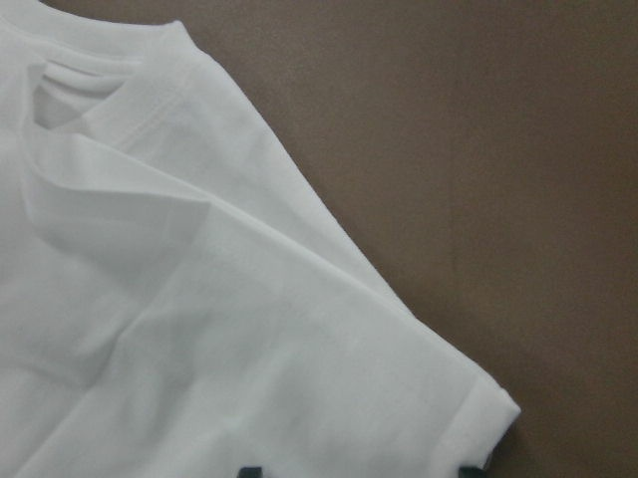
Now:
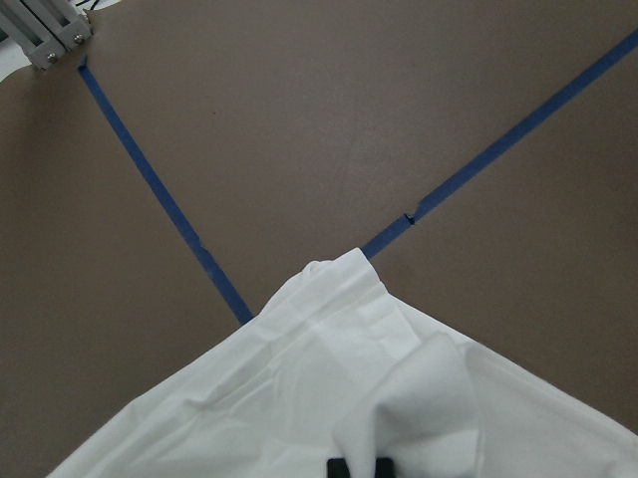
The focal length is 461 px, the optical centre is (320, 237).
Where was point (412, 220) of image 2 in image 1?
out of view
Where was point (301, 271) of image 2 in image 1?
out of view
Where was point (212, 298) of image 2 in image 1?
out of view
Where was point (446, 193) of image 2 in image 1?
out of view
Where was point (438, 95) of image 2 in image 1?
out of view
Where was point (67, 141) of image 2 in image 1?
out of view
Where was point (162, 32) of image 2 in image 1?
out of view
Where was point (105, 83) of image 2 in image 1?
out of view
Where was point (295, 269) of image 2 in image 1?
out of view
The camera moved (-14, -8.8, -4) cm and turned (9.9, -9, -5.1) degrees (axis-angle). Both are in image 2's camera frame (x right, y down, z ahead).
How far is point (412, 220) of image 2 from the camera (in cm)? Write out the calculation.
Match in image 1: out of view, so can't triangulate
Estimated depth ≈ 30.3 cm
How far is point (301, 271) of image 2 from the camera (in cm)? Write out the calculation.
Match in image 1: out of view, so can't triangulate
Estimated depth ≈ 30.7 cm
